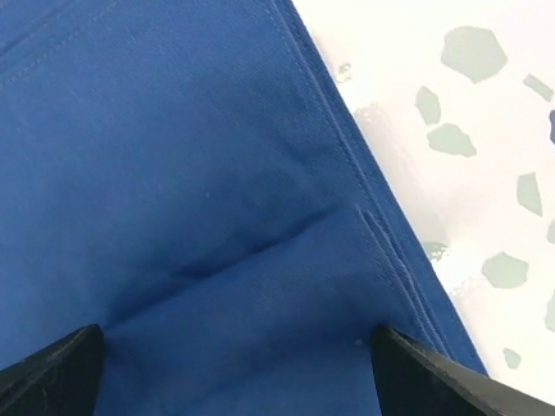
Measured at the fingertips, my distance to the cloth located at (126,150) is 7 cm.
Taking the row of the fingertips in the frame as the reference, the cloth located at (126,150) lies above it.
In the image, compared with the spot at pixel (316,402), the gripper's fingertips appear higher.
